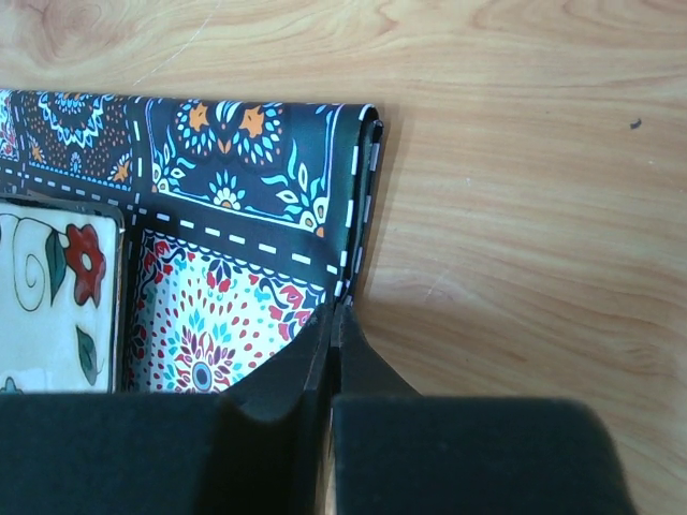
distance from camera to the spot at 223,119?
(A) 0.68 m (B) 0.43 m (C) 0.27 m (D) 0.17 m
D
What is the distance between the camera and the spot at 246,73?
(A) 0.10 m (B) 0.18 m
B
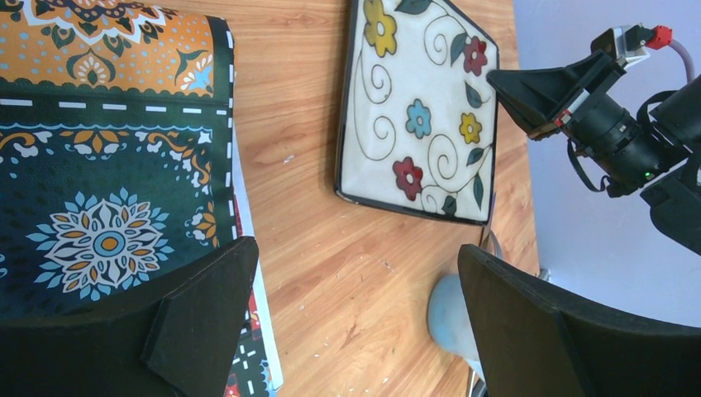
distance from camera to the spot at 565,223?
(A) 0.43 m (B) 0.69 m
B
What is the distance between the camera and the spot at 666,261?
(A) 0.61 m (B) 1.11 m (C) 3.68 m (D) 2.02 m
A
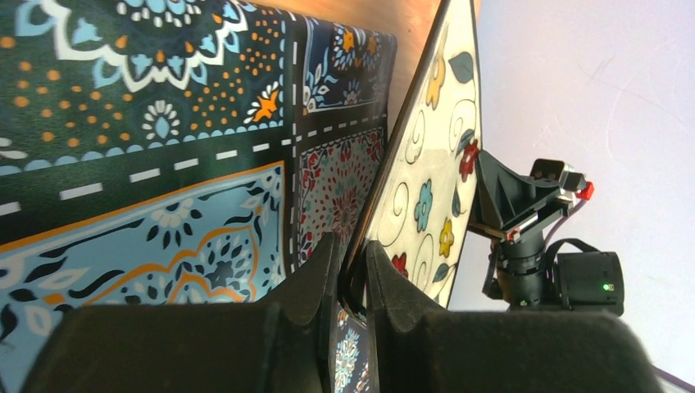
distance from camera to the spot at 244,146?
(A) 0.14 m (B) 0.20 m
A
What is the distance between the camera and the spot at 379,291?
(A) 0.05 m (B) 0.03 m (C) 0.09 m (D) 0.02 m
C
